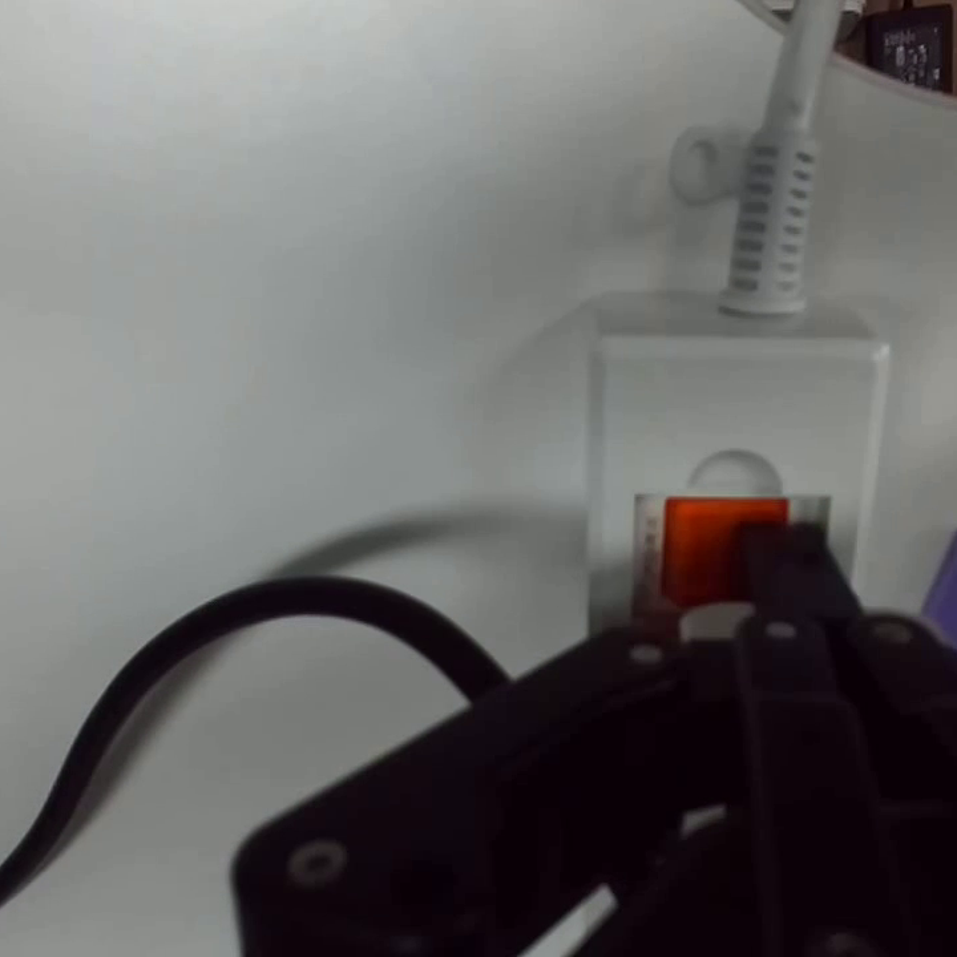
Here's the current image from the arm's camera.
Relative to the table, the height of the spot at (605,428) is thirty-nine millimetres.
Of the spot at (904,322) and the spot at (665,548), the spot at (904,322) is lower.
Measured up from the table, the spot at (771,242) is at twenty-two millimetres.
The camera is one hundred ninety-one millimetres above the table.
